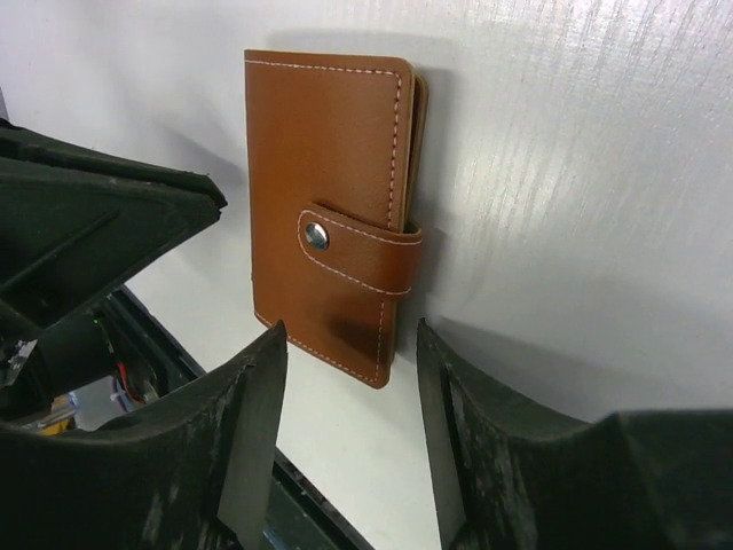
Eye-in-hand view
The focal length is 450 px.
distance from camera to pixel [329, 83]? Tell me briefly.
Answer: It's 12.5cm away.
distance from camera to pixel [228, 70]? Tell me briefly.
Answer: It's 18.5cm away.
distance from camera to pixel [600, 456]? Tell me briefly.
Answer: It's 3.7cm away.
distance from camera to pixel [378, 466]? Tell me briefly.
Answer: It's 19.6cm away.
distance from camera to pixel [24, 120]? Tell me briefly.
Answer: It's 43.6cm away.
